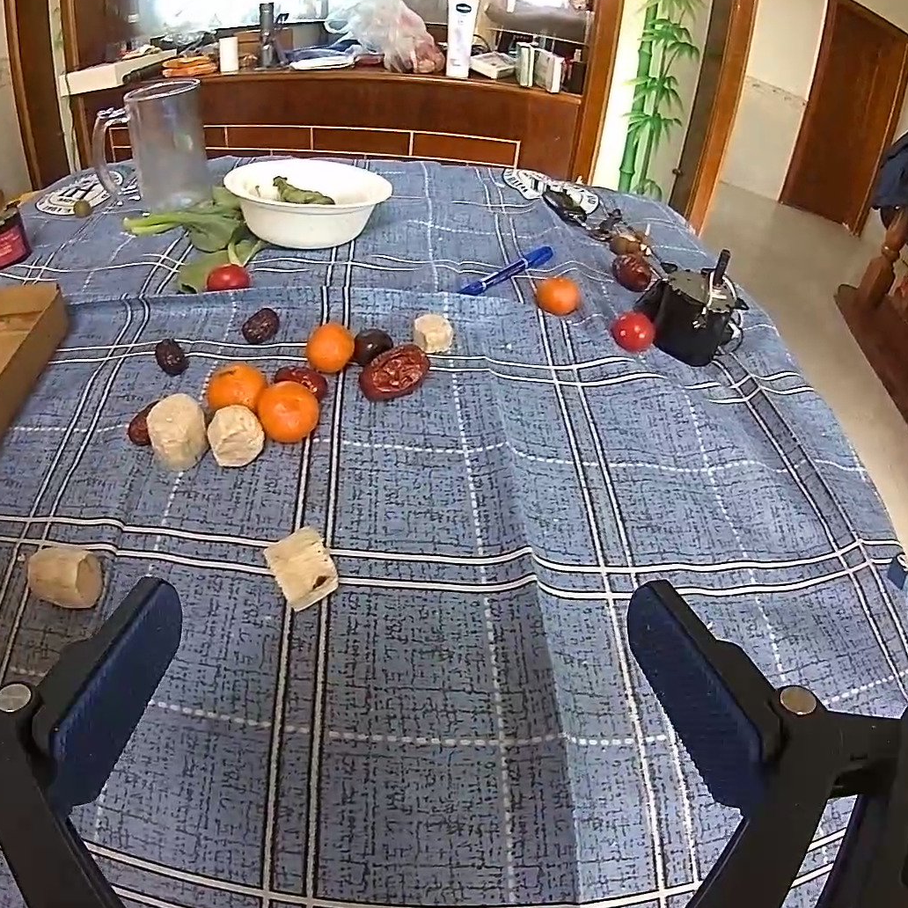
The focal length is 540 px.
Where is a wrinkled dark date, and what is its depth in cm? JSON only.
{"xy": [404, 368], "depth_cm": 31.8}
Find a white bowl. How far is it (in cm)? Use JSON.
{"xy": [287, 224], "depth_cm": 42.1}
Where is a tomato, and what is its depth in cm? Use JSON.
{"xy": [633, 332], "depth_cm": 36.2}
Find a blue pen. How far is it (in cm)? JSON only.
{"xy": [536, 256], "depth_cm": 46.4}
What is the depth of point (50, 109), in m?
1.13
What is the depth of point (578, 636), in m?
0.22
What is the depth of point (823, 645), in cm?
19.2
